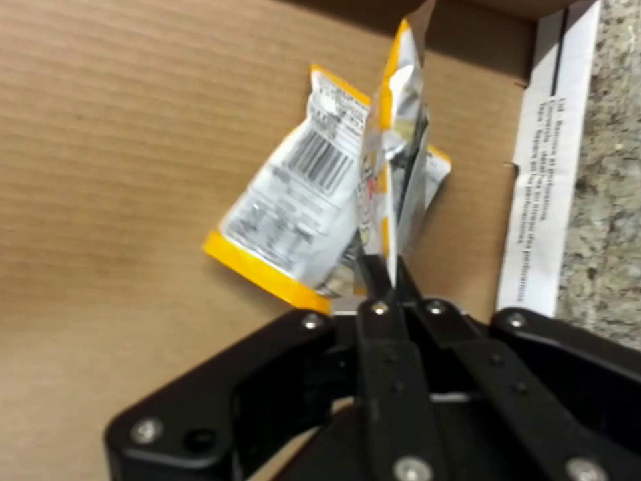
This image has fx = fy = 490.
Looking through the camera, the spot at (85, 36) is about 20.1 centimeters away.
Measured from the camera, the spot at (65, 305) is 20.5 centimeters away.
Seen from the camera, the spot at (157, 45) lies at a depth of 21.1 centimeters.
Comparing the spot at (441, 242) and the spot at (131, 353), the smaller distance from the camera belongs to the spot at (131, 353).
